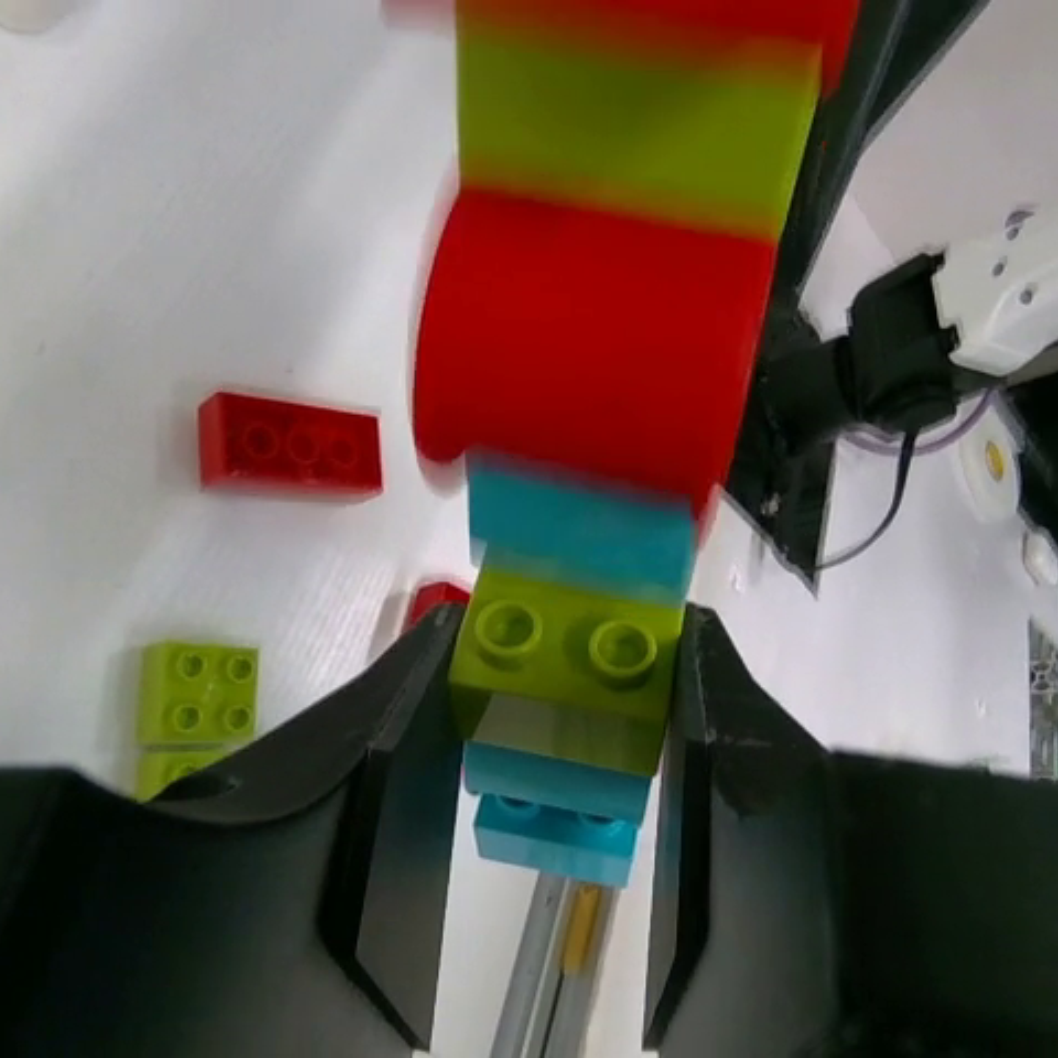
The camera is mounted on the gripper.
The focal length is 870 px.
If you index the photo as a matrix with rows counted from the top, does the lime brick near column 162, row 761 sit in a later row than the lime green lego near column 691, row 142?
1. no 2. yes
2.
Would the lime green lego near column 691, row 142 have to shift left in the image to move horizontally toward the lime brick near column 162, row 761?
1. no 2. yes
2.
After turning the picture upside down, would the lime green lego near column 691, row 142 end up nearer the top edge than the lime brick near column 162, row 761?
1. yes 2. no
2.
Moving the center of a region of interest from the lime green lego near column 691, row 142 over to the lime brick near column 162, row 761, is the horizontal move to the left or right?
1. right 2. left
2.
